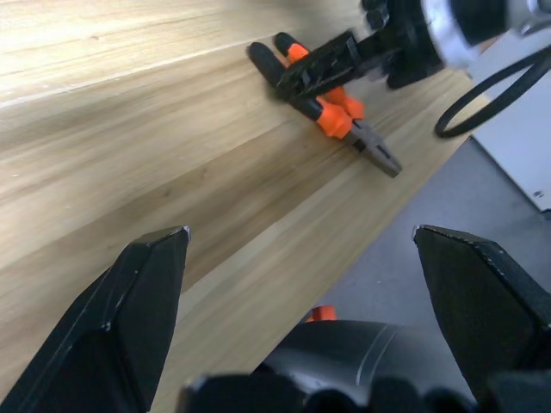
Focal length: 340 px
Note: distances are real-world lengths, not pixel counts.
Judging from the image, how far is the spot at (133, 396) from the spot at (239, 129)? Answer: Around 19.7cm.
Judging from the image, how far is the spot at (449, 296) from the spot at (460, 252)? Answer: Around 1.2cm.
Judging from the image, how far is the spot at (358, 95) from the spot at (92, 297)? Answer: Around 30.6cm.
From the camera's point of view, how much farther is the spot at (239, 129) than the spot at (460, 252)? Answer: Around 16.0cm.
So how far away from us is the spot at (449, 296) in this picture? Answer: Around 8.5cm.
